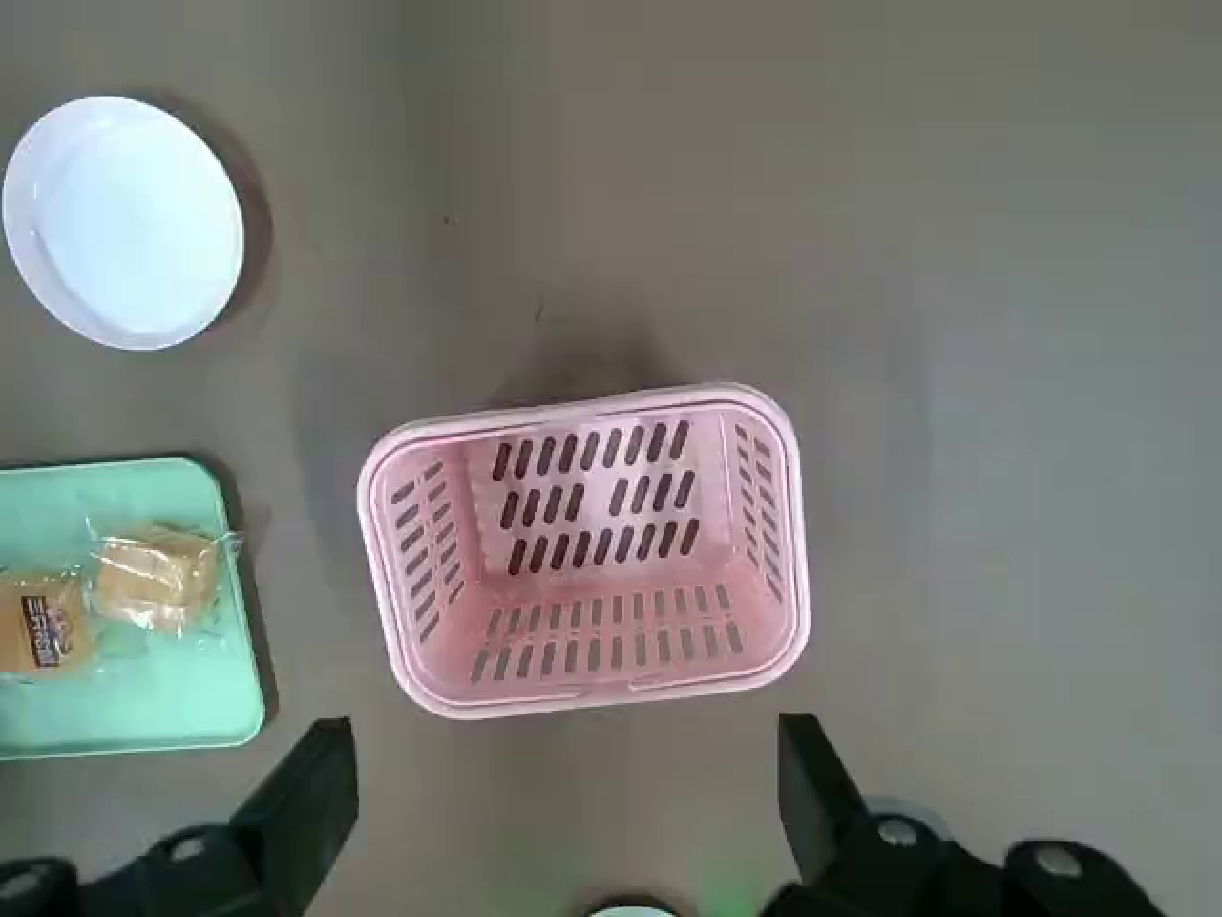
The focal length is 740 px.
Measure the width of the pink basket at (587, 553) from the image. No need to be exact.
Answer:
27 centimeters
